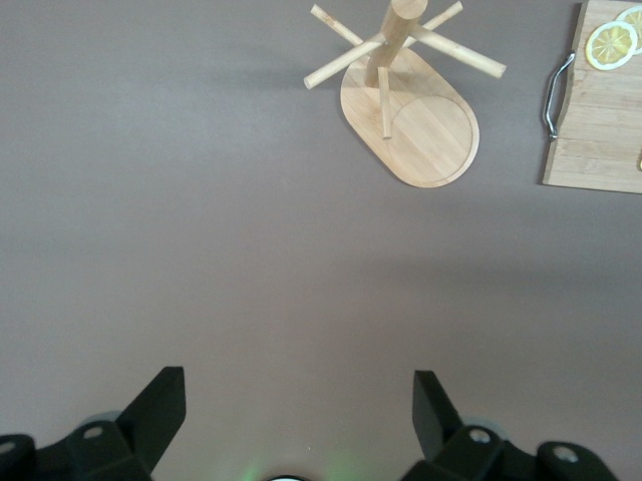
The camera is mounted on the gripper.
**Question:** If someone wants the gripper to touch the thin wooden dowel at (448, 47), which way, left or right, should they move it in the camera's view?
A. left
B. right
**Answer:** B.

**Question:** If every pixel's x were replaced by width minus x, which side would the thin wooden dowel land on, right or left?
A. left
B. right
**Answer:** A.

